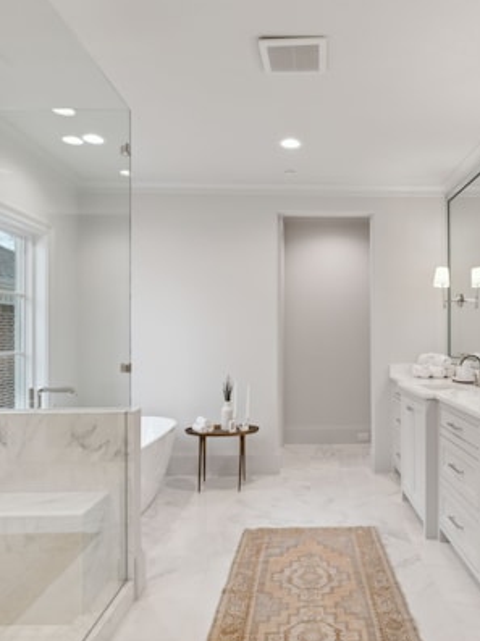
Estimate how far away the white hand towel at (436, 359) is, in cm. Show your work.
Edge pixels: (417, 358), (451, 360)
Physical span ≈ 27.4 cm
Span in the image = √((451 − 417)² + (360 − 358)²) = 34 px
Focal length ≈ 510 px
Distance from the camera = focal length × physical span / span in the image = 510 × 27.4 / 34 = 411.0 cm
